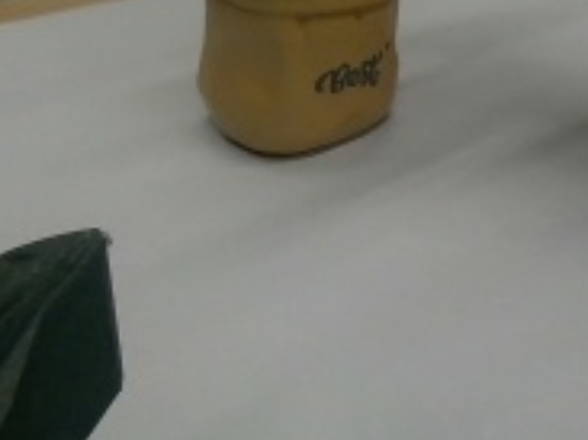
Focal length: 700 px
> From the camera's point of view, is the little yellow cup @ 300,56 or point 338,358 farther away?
The little yellow cup @ 300,56.
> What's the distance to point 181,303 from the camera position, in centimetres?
22.1 centimetres.
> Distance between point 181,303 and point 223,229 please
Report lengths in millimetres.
38 millimetres.
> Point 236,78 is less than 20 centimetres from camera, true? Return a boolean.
False
